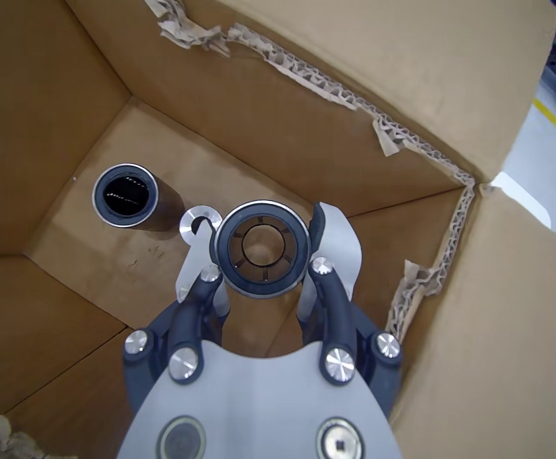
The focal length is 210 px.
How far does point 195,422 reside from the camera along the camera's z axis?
0.147 feet

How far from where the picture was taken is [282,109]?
12.3 cm

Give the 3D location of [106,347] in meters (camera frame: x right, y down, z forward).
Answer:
(-0.137, 0.106, 0.166)

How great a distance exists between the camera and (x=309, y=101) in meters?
0.106

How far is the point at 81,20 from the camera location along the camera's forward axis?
0.452ft

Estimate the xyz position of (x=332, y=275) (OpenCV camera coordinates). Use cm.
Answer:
(2.4, 2.0, 7.9)

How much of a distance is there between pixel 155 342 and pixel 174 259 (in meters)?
0.164

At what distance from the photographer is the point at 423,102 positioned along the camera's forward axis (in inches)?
3.46

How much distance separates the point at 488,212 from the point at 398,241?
0.047m

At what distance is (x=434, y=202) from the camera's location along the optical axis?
113 millimetres

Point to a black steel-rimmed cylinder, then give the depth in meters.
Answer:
(265, 285), 0.101 meters

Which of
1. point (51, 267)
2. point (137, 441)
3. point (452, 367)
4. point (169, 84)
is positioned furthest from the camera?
point (51, 267)

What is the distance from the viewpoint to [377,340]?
0.217ft

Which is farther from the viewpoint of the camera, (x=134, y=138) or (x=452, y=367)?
(x=134, y=138)

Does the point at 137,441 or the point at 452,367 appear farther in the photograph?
the point at 452,367

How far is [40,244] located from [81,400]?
0.588 ft

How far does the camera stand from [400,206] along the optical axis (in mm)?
143

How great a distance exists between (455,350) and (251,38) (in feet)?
0.555
